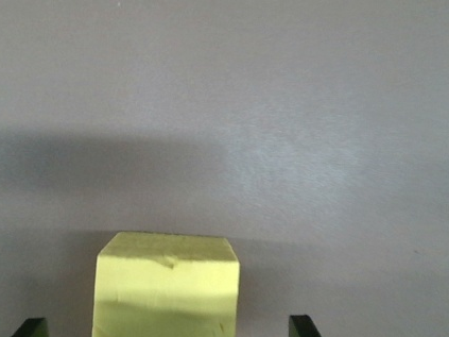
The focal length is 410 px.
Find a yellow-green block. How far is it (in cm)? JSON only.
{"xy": [167, 289], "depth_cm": 15.8}
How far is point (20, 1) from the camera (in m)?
0.22
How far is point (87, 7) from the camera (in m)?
0.22
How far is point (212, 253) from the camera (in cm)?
17.7
